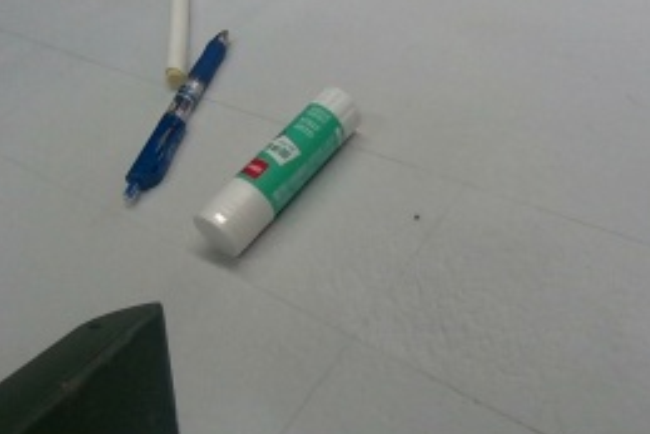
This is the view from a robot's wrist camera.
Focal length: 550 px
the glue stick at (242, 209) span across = 2.3 centimetres
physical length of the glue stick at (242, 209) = 9.7 centimetres
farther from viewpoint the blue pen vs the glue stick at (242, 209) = The blue pen
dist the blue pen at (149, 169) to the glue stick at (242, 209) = 8.2 centimetres
